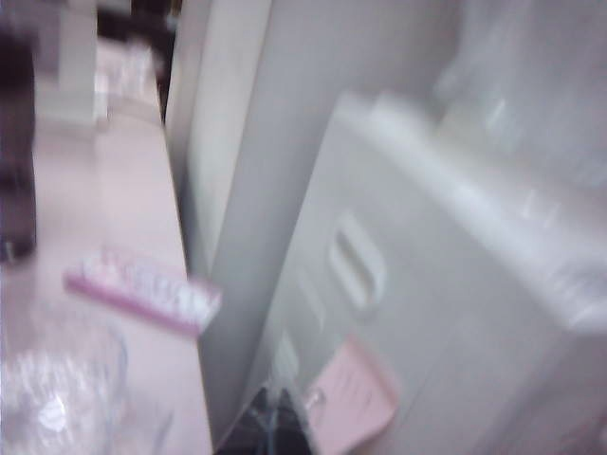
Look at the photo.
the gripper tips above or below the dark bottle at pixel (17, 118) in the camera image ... below
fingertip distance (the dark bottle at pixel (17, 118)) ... 14in
